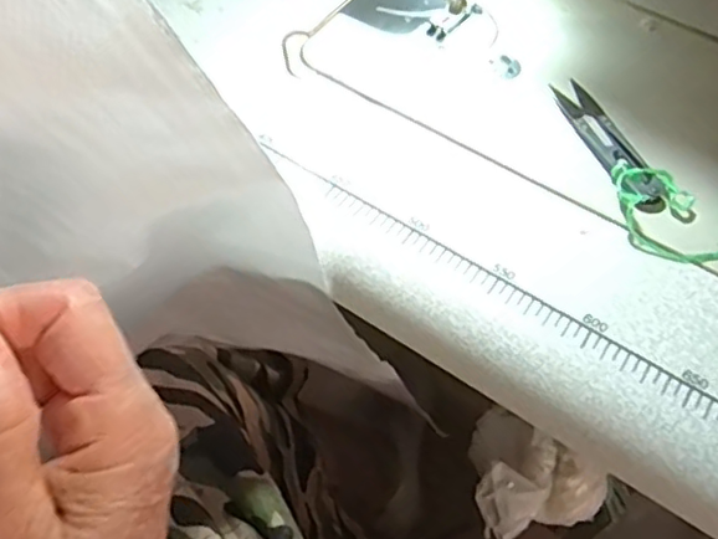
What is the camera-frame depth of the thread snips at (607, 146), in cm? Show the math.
Opposite edges: (549, 84), (653, 213)
Actual size parallel to the image plane ≈ 9.2 cm
Size in the image = √((653 - 549)² + (213 - 84)²) = 166 px
Focal length ≈ 730 px
Depth = focal length × actual size / size in the image = 730 × 9.2 / 166 = 40.5 cm
